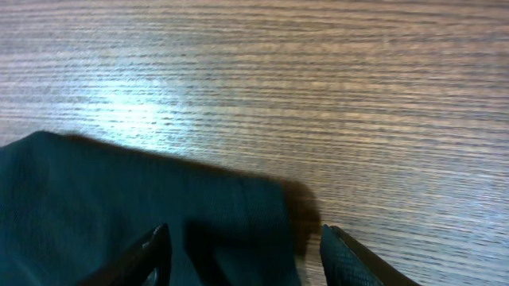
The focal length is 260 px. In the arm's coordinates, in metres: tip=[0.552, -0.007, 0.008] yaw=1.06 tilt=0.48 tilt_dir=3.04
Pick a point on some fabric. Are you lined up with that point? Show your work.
Fabric: pixel (89, 194)
Going straight down, the gripper lands at: (256, 228)
Gap right in the image: about -0.081 m
Gap up in the image: about 0.010 m
Image right, in the arm's axes = (cos(yaw), sin(yaw)) = (cos(1.06), sin(1.06)) = (0.489, 0.872)
Image up, in the arm's axes = (-sin(yaw), cos(yaw)) = (-0.872, 0.489)
Move = gap right * image right + gap up * image up = -0.081 * (0.489, 0.872) + 0.010 * (-0.872, 0.489) = (-0.048, -0.066) m
Goal = tip + move = (0.552, -0.007) + (-0.048, -0.066) = (0.504, -0.073) m
Length of the move = sqrt((-0.048)^2 + (-0.066)^2) = 0.082 m
Lined up (within 0.02 m)? 0.082 >= 0.02, so no
